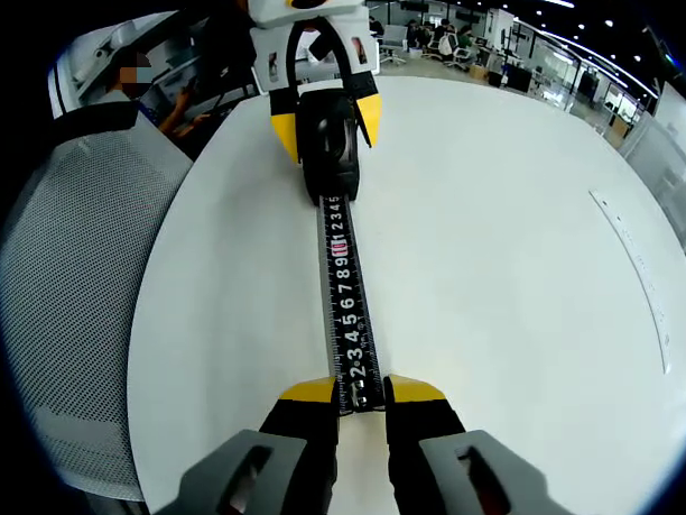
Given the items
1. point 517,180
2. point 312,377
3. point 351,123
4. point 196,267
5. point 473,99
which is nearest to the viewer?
point 312,377

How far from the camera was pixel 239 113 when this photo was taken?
385 mm

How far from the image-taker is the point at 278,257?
17.5 centimetres

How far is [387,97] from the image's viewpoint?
1.144 feet

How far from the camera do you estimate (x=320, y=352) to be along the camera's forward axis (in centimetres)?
13.4

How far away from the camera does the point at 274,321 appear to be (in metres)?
0.148

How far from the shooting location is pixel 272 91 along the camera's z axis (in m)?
0.151

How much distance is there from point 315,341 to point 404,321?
56 millimetres

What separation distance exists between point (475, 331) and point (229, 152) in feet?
1.158

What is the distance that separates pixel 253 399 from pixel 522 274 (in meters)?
0.211

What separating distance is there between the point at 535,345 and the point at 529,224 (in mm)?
116

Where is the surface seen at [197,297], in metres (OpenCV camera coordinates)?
(-0.116, 0.031, 0.162)

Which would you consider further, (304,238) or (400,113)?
(400,113)

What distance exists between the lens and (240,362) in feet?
0.437

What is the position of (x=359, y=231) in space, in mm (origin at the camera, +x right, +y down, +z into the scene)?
(12, -20, 181)

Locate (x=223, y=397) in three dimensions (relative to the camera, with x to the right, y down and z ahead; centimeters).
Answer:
(-7.9, 8.9, 12.0)

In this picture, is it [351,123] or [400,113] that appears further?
[400,113]

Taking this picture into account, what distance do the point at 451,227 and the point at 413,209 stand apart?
35mm

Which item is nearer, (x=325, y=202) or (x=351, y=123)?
(x=351, y=123)

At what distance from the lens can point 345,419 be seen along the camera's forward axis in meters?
0.110

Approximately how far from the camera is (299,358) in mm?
133

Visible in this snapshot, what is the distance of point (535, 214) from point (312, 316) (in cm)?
22.9

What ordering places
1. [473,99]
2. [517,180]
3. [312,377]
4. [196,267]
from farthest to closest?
[473,99] > [517,180] > [196,267] > [312,377]
